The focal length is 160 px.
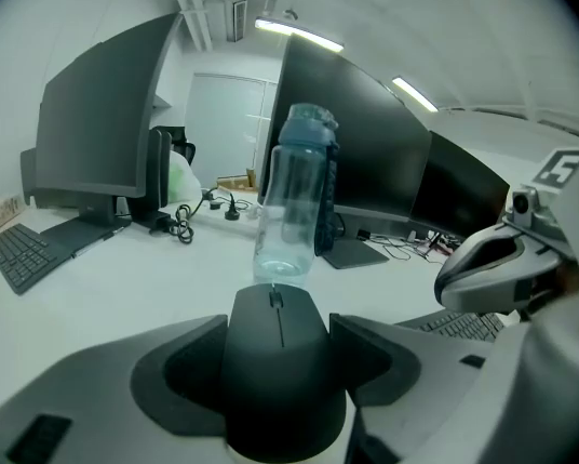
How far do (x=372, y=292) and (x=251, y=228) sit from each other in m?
0.310

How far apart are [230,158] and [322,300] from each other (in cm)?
271.9

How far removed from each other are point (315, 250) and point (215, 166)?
274.8cm

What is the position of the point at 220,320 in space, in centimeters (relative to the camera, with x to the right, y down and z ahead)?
(-3.8, 5.0, 7.9)

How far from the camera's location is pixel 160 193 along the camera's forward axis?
38.6 centimetres

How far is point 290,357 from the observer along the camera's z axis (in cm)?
7.1

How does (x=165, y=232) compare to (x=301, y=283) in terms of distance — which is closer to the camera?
(x=301, y=283)

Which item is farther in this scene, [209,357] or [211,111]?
[211,111]

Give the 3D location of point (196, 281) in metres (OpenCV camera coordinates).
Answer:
(-0.140, 0.075, 0.216)

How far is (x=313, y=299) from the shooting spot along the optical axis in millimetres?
242

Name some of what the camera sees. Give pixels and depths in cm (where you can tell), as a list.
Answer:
- computer mouse [281,379]: 6.1 cm
- water bottle [295,196]

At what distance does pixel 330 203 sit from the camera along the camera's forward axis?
0.178 meters

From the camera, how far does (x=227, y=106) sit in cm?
209.0

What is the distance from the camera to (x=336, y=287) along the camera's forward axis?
0.283 metres

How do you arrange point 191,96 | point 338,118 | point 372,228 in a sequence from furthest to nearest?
point 191,96 > point 372,228 > point 338,118

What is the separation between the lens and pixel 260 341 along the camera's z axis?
7.6 cm

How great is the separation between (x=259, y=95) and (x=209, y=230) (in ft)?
9.200

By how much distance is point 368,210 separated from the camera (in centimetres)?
40.3
